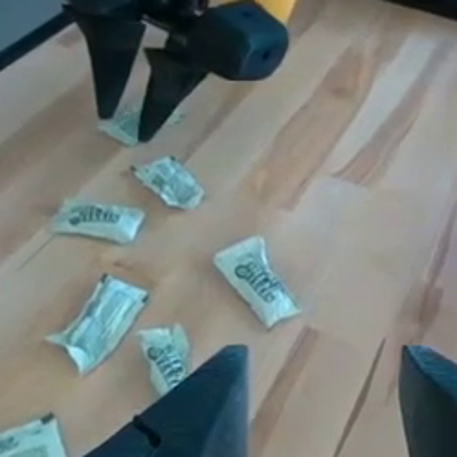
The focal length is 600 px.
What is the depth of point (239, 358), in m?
0.102
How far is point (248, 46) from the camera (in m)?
0.347
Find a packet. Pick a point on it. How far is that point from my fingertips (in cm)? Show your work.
Where the fingertips would meet: at (338, 377), depth ~ 10.9 cm
Packet: at (90, 336), depth ~ 31.7 cm
Forward = object depth - fingertip depth = 31.7 - 10.9 = 20.8 cm
Right of the fingertips ~ -11.1 cm
Down from the fingertips ~ 1.4 cm
Distance = sqrt(forward**2 + right**2 + down**2) = sqrt(20.8**2 + (-11.1)**2 + 1.4**2) = 23.6 cm
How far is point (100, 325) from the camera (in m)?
0.321
